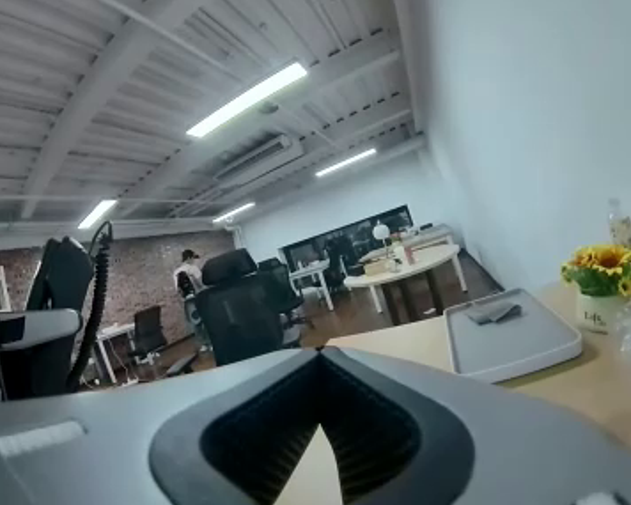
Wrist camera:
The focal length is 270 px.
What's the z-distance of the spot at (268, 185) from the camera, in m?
4.724
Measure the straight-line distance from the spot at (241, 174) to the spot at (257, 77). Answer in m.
1.901
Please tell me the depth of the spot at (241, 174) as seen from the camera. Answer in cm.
418.5
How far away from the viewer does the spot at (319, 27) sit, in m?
1.987
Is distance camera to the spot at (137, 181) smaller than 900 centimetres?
Yes
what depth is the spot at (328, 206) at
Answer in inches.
178.4
